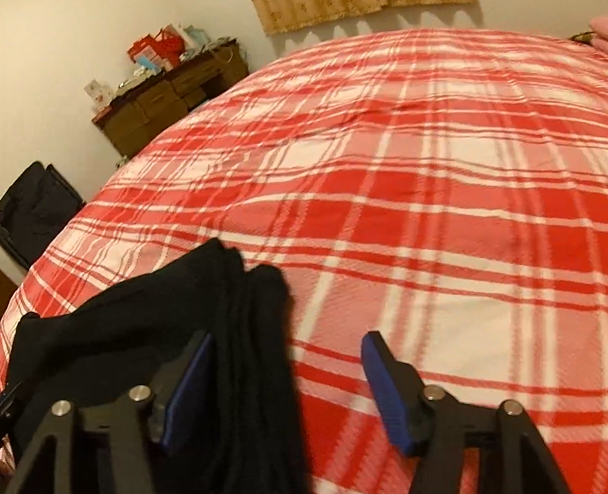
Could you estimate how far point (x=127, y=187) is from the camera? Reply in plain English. Along the camera's viewing axis, point (x=127, y=187) is 39.2 centimeters out.
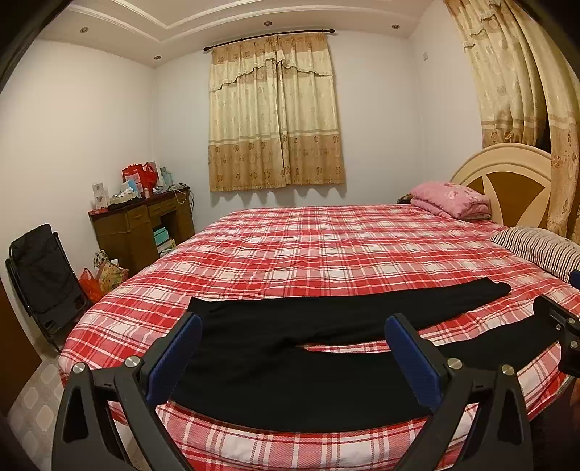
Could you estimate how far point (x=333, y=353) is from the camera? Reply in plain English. Along the camera's viewing axis, point (x=333, y=353) is 35.1 centimeters out.
